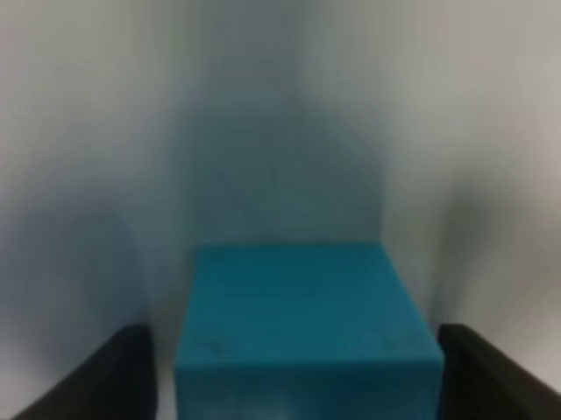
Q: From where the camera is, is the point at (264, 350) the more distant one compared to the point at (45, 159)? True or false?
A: false
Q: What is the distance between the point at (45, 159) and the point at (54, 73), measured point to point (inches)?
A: I get 0.7 inches.
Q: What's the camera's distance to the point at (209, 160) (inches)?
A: It's about 4.3 inches away.
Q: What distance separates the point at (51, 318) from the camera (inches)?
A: Around 4.8 inches.
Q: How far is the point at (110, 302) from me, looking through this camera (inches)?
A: I'd say 4.7 inches.
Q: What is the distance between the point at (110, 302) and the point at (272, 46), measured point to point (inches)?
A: My estimate is 2.6 inches.
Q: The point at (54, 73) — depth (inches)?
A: The depth is 4.0 inches.
